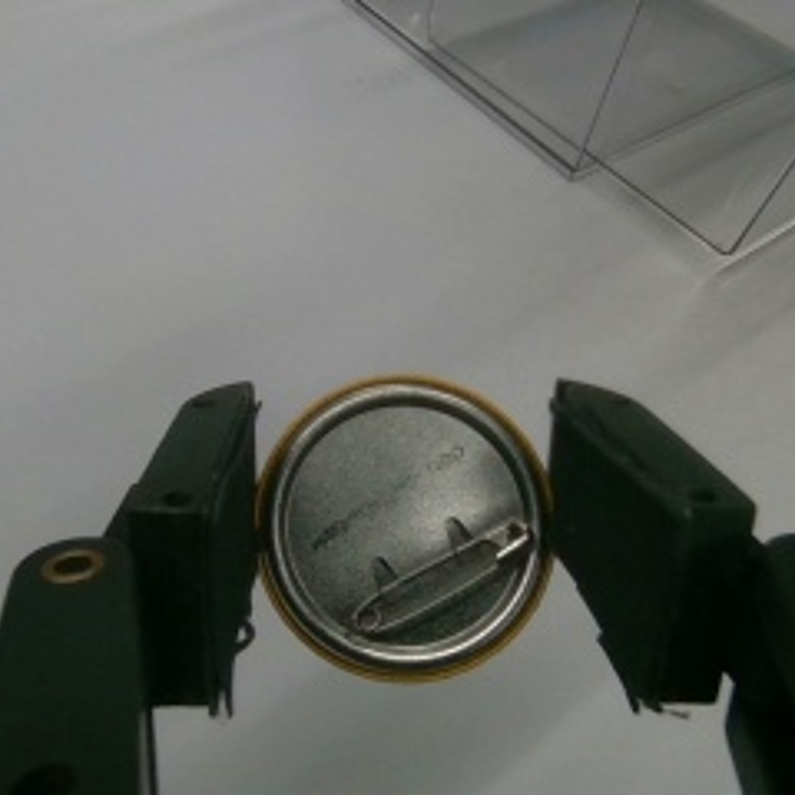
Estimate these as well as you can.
Q1. Jaw opening for the badge?
[a] 22 millimeters
[b] 38 millimeters
A1. [b] 38 millimeters

Q2. the depth at the badge?
[a] 49 millimeters
[b] 101 millimeters
A2. [b] 101 millimeters

